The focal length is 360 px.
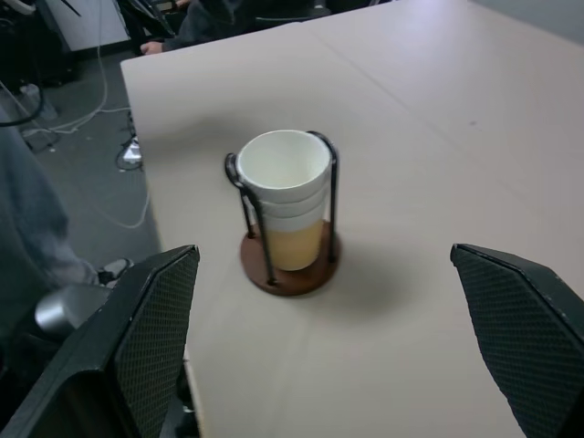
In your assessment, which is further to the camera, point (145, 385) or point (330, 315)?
point (330, 315)

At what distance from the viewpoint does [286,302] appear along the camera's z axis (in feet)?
1.09

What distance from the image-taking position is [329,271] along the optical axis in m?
0.35

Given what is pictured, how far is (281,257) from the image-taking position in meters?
0.33

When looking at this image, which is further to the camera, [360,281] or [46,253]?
[46,253]

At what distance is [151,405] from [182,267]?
0.106 feet

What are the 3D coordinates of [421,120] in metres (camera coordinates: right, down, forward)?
(0.187, -0.143, 0.511)

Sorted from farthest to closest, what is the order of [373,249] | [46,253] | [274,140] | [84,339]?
[46,253]
[373,249]
[274,140]
[84,339]

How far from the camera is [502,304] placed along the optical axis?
0.08 metres

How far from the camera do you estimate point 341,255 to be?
1.190 ft

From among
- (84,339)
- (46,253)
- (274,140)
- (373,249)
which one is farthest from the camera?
(46,253)

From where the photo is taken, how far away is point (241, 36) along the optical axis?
30.47 inches

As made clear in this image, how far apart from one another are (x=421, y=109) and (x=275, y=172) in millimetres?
340

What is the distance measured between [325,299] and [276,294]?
0.148ft

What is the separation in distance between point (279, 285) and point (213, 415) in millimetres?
120

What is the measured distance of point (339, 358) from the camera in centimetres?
29.6

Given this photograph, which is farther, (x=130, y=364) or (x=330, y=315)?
(x=330, y=315)

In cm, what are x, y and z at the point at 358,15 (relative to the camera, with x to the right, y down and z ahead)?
(15.8, -47.4, 82.0)

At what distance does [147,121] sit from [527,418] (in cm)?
58.9

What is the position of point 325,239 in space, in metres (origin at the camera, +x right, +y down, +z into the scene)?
(0.037, 0.018, 0.372)

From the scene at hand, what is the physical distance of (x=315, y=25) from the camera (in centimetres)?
79.5

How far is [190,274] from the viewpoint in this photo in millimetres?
97

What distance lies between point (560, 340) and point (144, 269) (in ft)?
0.27
